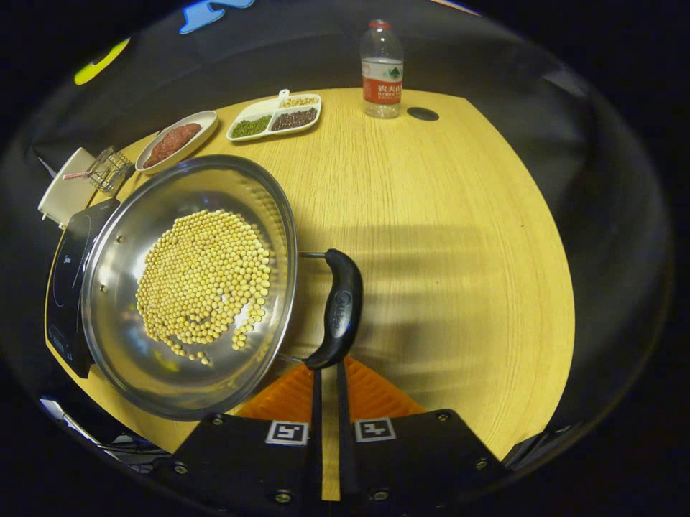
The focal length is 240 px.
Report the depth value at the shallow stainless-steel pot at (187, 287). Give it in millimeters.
~199 mm
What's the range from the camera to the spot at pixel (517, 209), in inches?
~8.9 in
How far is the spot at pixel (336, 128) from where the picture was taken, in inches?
~12.0 in
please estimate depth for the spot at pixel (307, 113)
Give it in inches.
~12.4 in
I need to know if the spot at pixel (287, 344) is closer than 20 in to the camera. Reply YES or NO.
YES
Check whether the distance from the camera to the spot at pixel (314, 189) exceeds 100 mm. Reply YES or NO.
YES
